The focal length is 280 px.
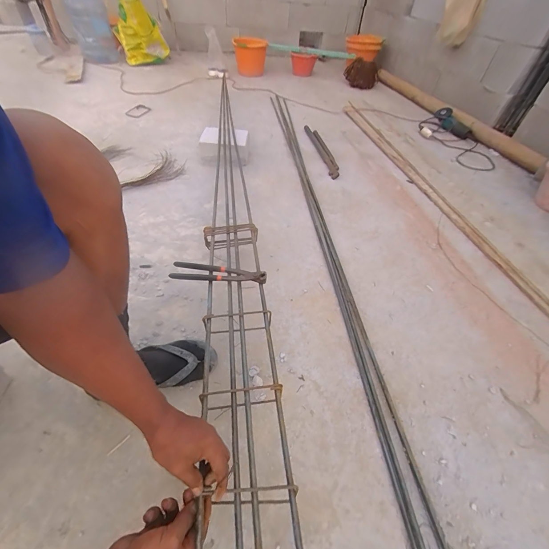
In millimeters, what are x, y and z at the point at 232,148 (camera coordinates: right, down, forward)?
(-192, -569, 1247)

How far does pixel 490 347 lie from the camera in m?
0.760

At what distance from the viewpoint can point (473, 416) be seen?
2.033ft

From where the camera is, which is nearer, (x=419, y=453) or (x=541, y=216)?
(x=419, y=453)

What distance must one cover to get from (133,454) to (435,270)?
3.438 ft

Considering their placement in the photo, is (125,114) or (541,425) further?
(125,114)

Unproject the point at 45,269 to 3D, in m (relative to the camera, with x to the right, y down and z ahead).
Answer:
(-0.219, -0.005, 0.263)

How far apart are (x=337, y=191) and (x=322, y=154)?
324 mm

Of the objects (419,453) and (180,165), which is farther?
(180,165)

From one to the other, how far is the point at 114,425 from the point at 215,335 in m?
0.263

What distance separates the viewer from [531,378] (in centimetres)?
70.5

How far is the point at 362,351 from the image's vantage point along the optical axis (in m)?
0.688

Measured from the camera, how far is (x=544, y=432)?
604mm

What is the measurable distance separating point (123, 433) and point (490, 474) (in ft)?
2.428

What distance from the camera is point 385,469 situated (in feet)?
1.757

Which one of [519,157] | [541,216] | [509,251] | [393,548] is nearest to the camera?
[393,548]

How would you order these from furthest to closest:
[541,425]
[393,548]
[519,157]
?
[519,157], [541,425], [393,548]

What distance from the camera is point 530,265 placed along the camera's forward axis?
38.55 inches

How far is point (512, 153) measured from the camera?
1557mm

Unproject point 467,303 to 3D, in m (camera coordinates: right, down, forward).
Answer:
(0.611, 0.091, 0.870)

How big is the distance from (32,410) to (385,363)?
0.779 meters

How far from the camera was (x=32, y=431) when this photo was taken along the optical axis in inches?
21.06

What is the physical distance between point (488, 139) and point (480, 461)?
1.828 metres
